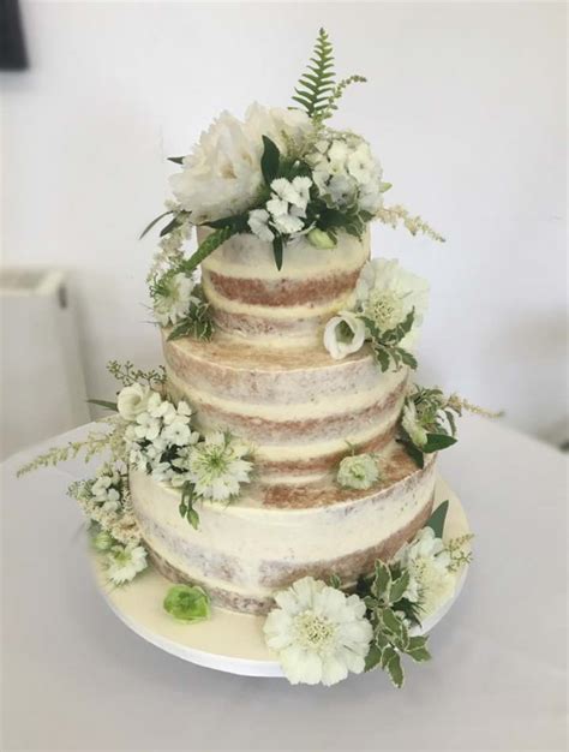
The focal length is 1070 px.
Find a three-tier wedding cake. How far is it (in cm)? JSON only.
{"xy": [281, 405], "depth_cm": 88.2}
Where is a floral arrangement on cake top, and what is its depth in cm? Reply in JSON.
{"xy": [270, 190], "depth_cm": 83.9}
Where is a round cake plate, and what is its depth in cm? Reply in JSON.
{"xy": [227, 626], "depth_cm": 92.4}
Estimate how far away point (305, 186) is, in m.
0.83
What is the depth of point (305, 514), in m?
0.88
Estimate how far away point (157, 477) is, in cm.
91.9
